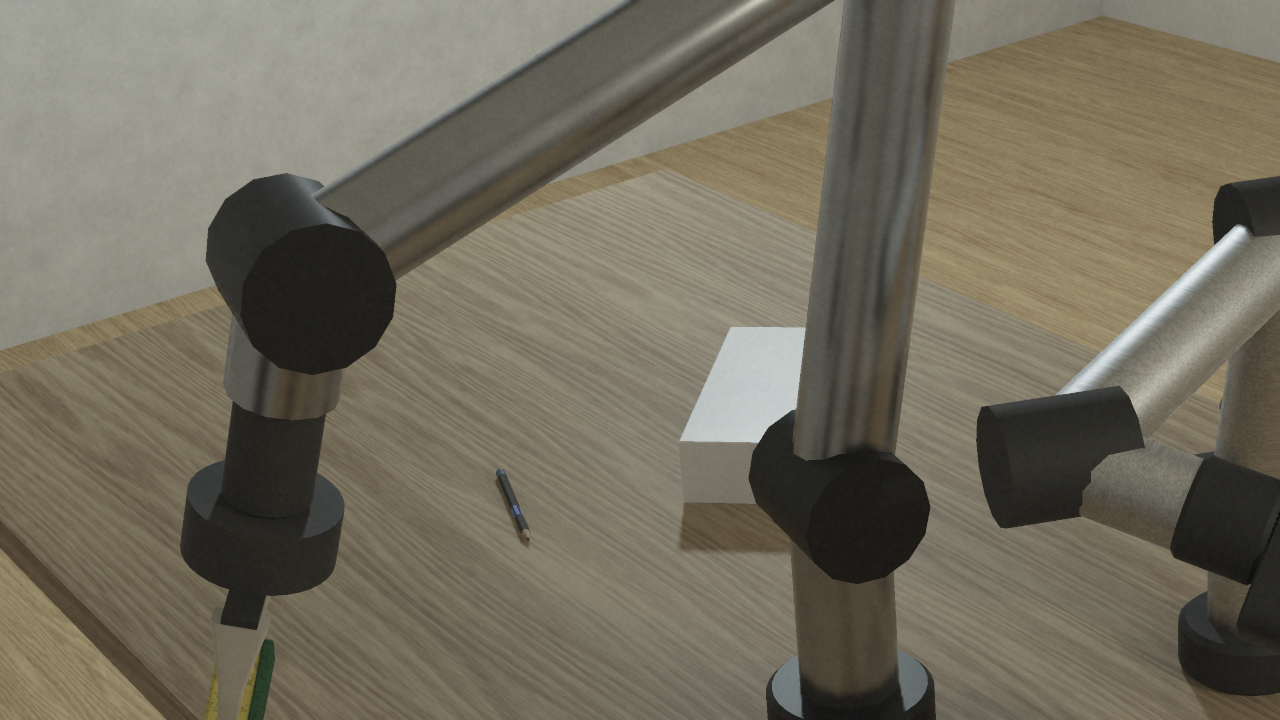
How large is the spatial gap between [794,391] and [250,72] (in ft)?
9.96

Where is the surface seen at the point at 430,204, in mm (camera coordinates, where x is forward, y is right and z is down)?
(1255, -106, -79)

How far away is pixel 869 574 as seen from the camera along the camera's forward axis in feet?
4.78

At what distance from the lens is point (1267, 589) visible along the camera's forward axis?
1.23 m

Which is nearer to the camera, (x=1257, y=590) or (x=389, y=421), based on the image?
(x=1257, y=590)

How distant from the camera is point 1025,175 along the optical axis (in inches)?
196.84

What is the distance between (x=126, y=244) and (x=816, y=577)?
342.5cm

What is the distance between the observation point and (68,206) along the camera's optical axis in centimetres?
461.7

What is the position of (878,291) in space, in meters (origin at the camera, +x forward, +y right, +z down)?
(1.405, 0.136, -0.039)

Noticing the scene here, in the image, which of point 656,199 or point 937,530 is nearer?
point 937,530

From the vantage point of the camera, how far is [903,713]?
4.914ft

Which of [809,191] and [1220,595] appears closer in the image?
[1220,595]

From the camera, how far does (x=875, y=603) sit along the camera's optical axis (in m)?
1.48

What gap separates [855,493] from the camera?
1432 millimetres

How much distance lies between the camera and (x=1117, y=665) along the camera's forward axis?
1590 millimetres

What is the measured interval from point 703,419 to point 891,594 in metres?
0.39

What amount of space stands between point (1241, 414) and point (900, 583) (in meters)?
0.33
